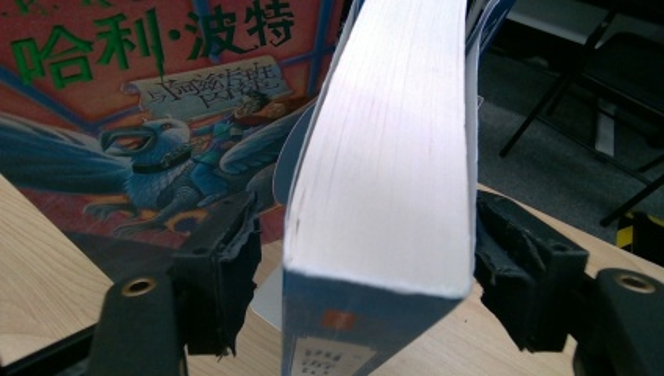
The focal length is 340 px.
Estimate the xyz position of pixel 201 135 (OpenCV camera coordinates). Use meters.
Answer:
(-0.075, -0.031, 0.197)

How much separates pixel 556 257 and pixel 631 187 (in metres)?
1.72

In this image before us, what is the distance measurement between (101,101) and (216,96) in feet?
0.17

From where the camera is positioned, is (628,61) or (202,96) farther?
(628,61)

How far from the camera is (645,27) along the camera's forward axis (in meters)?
1.34

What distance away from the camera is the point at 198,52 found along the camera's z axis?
0.513ft

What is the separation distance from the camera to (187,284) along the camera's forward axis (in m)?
0.07

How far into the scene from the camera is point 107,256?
0.22m

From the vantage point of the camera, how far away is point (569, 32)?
1487 millimetres

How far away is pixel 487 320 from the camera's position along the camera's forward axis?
29.6cm

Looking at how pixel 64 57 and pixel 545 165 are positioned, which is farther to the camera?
pixel 545 165

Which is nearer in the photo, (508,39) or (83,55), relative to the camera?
(83,55)

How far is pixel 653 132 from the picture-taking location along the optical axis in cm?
146.2

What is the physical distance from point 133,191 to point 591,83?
127.3 centimetres

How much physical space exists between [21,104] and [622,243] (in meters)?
1.55

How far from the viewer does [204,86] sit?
172 millimetres

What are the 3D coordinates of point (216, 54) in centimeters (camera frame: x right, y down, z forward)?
(-5.4, -6.5, 16.2)

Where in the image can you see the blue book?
(392,180)
